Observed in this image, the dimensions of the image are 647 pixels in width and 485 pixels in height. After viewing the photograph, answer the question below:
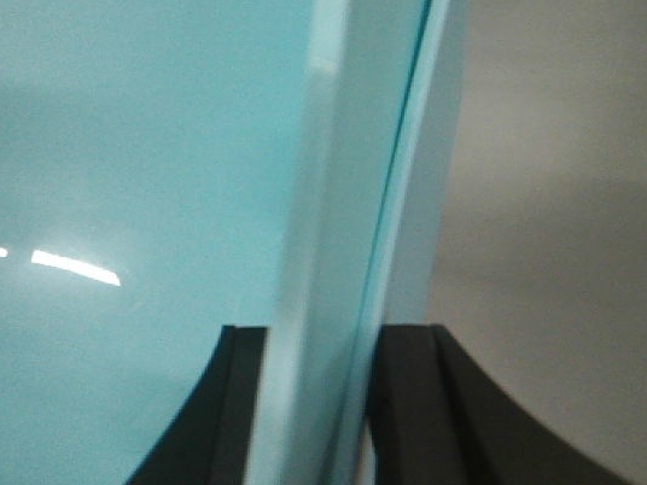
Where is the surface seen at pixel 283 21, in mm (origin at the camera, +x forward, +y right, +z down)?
(197, -14, -75)

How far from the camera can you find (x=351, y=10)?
0.261 ft

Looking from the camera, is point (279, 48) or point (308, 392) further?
point (279, 48)

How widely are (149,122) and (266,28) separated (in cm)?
5.3

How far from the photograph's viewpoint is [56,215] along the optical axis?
21.3 cm

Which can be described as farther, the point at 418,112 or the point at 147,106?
the point at 147,106

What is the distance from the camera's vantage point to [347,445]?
10.5 cm

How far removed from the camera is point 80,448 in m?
0.216

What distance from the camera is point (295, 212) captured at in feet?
0.264

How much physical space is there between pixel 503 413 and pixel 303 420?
0.028 metres

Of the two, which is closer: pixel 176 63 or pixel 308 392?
pixel 308 392

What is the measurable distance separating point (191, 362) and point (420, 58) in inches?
5.14

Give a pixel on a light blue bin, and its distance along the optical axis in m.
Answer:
(126, 115), 0.210 m

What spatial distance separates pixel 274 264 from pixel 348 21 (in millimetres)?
134

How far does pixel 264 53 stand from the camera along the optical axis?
0.200 metres

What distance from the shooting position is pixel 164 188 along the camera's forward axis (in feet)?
0.685

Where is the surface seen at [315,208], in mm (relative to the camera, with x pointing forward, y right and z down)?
(80, -1, -5)

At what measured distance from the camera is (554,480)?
0.230ft
